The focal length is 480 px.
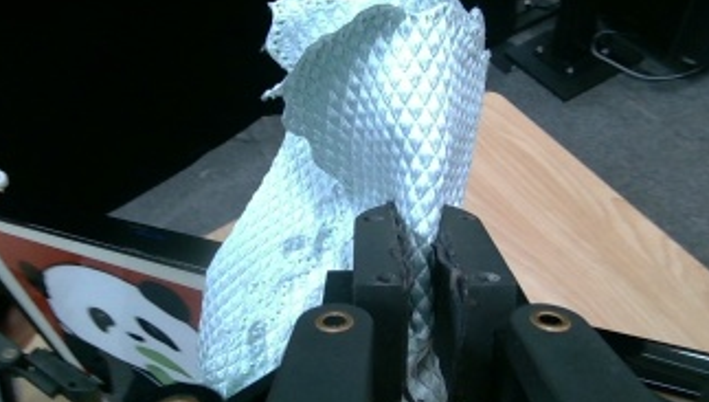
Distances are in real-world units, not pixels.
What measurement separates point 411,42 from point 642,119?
143.3 centimetres

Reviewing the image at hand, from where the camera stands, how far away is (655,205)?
3.682 ft

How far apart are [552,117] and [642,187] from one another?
0.323 meters

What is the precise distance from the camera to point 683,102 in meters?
1.287

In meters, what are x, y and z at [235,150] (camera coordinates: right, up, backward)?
(-0.344, 0.146, -1.417)

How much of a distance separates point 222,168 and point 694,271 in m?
1.210

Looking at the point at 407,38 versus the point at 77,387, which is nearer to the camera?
the point at 407,38

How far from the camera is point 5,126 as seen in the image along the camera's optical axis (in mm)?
1065

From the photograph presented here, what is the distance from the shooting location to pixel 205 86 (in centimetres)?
121.6

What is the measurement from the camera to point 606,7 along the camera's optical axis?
1335 millimetres

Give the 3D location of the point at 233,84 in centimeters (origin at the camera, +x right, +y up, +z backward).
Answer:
(-30.7, 29.7, -124.6)

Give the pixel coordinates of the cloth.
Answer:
(372,143)

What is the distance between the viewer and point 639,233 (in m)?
0.419

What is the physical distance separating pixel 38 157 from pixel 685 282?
50.16 inches

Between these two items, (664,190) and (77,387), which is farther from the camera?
(664,190)

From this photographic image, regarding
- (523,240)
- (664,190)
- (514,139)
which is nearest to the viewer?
(523,240)

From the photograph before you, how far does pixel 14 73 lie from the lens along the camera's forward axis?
1.010 m

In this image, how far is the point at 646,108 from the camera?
1.299 meters
